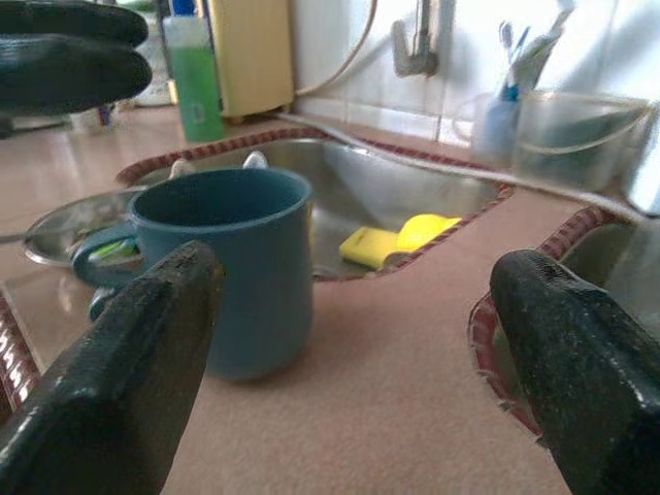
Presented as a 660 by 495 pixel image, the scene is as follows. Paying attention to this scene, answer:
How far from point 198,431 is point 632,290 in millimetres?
386

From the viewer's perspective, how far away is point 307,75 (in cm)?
78.5

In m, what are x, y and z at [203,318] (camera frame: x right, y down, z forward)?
(-0.026, 0.016, 0.085)

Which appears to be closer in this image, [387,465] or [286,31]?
[387,465]

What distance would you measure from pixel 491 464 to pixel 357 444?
0.057m

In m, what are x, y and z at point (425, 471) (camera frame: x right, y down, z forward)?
(0.039, 0.097, 0.172)

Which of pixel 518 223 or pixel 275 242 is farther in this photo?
pixel 518 223

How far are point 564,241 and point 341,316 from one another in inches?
8.78

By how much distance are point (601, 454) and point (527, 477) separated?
13.2 centimetres

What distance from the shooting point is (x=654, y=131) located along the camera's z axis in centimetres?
38.3

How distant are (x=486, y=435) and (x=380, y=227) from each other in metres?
0.481

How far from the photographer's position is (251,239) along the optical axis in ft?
0.543

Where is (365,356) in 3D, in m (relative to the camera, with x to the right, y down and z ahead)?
(0.019, 0.065, 0.232)

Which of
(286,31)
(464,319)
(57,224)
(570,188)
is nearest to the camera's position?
(464,319)

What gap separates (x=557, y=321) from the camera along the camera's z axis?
0.071 meters

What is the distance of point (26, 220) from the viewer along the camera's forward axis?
0.407 meters

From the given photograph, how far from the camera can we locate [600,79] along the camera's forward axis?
46.4 cm

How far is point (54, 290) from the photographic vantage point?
0.299 meters

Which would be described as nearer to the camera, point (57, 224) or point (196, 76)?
point (57, 224)

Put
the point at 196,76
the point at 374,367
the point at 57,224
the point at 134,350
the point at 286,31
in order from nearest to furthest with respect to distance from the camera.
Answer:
1. the point at 134,350
2. the point at 374,367
3. the point at 57,224
4. the point at 196,76
5. the point at 286,31

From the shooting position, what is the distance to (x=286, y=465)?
0.577 feet

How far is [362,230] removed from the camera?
64.8cm
